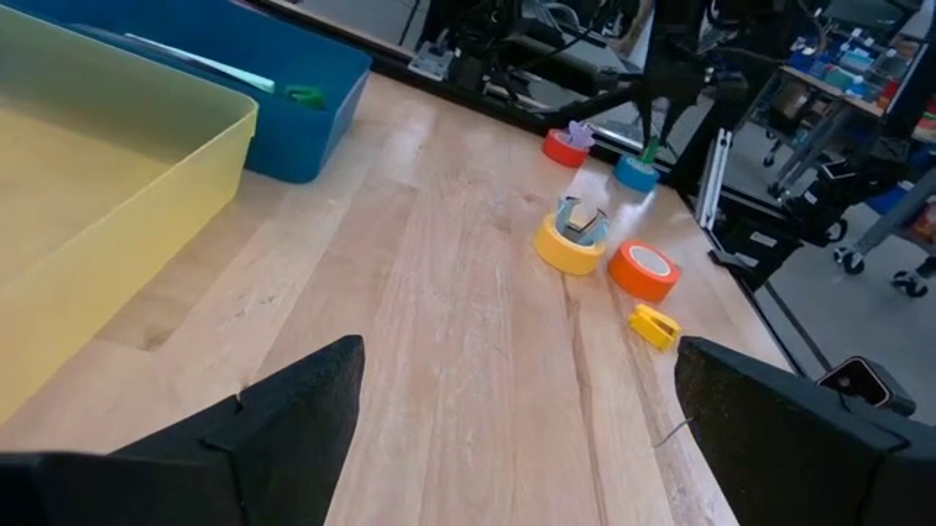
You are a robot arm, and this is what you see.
**Question:** Where would the orange tape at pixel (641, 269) land, bottom or top, once the image is given a quarter-turn counterclockwise?
**Answer:** Top.

**Question:** Would pushing the orange tape toward the gripper mean moving it leftward in the camera's view?
**Answer:** Yes.

**Question:** From the camera's point of view, which way should the gripper move to reach the yellow tape roll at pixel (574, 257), left or right?
**Answer:** Right.

